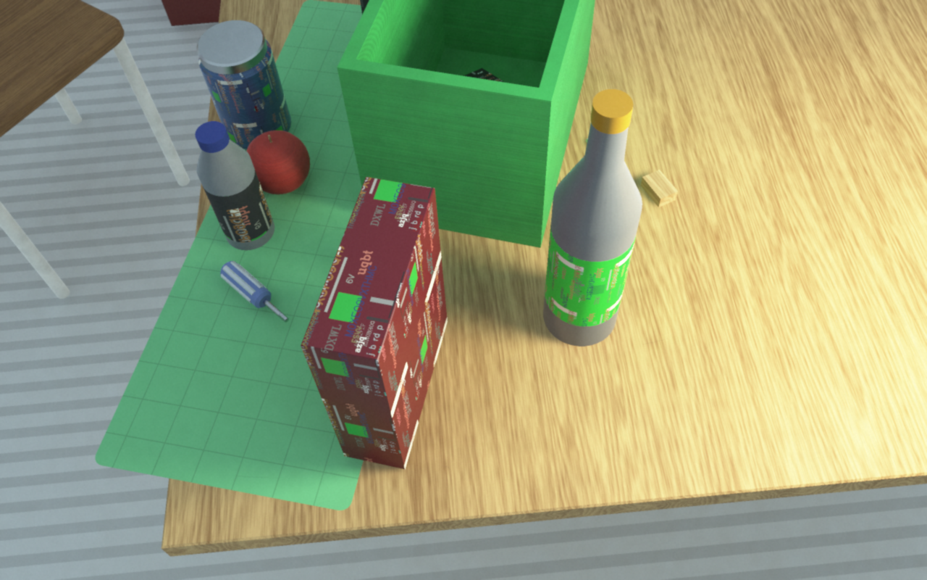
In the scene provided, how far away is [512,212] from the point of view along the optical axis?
887 millimetres

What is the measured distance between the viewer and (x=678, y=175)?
977 mm

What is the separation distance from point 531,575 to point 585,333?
2.658ft

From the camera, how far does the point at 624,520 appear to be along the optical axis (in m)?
1.548

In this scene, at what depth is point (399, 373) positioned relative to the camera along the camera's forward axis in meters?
0.692

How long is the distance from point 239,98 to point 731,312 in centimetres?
58.2

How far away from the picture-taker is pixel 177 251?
1.917m

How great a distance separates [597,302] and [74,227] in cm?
157.1

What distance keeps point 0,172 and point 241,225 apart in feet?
4.877

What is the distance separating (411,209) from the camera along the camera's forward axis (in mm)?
687

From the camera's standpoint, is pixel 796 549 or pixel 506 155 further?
pixel 796 549

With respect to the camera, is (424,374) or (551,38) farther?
(551,38)

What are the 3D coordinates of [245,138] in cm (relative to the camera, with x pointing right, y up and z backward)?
(-25.7, 17.9, -99.6)

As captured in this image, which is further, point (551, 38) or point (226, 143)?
point (551, 38)

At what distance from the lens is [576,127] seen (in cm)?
102.3

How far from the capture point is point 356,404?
0.690m

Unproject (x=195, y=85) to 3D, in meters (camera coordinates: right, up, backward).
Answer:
(-0.703, 0.536, -2.212)
